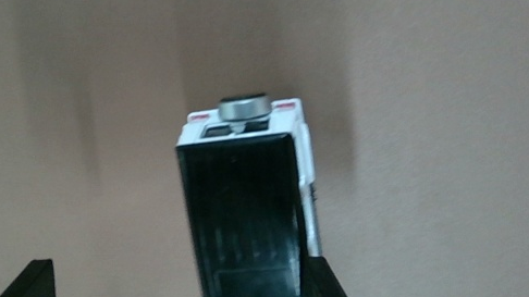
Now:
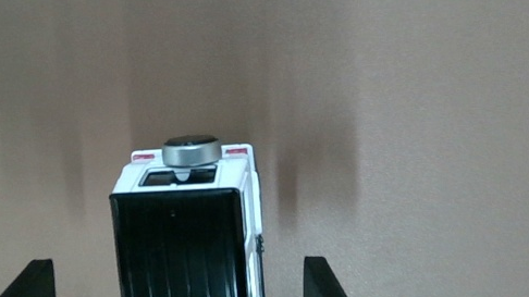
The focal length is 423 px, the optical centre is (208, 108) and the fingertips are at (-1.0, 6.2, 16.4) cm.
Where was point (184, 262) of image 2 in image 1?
[246, 203]
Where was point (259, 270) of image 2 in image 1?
[313, 213]
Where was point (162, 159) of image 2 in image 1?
[218, 115]
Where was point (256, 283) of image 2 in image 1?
[311, 223]
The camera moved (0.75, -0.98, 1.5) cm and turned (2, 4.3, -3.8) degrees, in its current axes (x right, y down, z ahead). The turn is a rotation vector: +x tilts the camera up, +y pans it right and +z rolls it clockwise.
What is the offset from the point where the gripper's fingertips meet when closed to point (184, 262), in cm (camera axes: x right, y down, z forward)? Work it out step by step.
Same point in image 1: (246, 203)
Lens distortion: small
With the camera's turn undone = (246, 203) rotated by (-2, -4.3, 3.8) degrees = (207, 220)
Disparity in y = 220 - 262 = -42 px
Pixels from centre = 220 - 108 = 112 px
Depth = (focal length × move down - pixels from centre × move ahead) / disparity = (423 × (-0.98) - 112 × 1.5) / (-42) = (-414.54 - 168) / (-42) = -582.54 / (-42) = 13.9 cm
Right of the camera = (x - centre x) × depth / focal length = (184 - 208) × 13.9 / 423 = -0.8 cm
Down from the camera = (y - centre y) × depth / focal length = (262 - 108) × 13.9 / 423 = 5.1 cm
From the fingertips = (right, down, depth) - fingertips = (-0.8, 5.1, 13.9) - (-1.0, 6.2, 16.4) = (0.2, -1.1, -2.5) cm
Would closing now pinch that exact spot? maybe
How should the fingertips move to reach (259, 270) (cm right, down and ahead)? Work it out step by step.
Same point in image 1: (313, 213)
Lens distortion: small
With the camera's turn undone = (313, 213) rotated by (-2, -4.3, 3.8) degrees = (273, 233)
Disparity in y = 233 - 270 = -37 px
Pixels from centre = 233 - 108 = 125 px
Depth = (focal length × move down - pixels from centre × move ahead) / disparity = (423 × (-0.98) - 125 × 1.5) / (-37) = (-414.54 - 187.5) / (-37) = -602.04 / (-37) = 16.3 cm
Right of the camera = (x - centre x) × depth / focal length = (259 - 208) × 16.3 / 423 = 2.0 cm
Down from the camera = (y - centre y) × depth / focal length = (270 - 108) × 16.3 / 423 = 6.2 cm
From the fingertips = (right, down, depth) - fingertips = (2.0, 6.2, 16.3) - (-1.0, 6.2, 16.4) = (3.0, 0.0, -0.1) cm
Would closing now pinch that exact spot? maybe
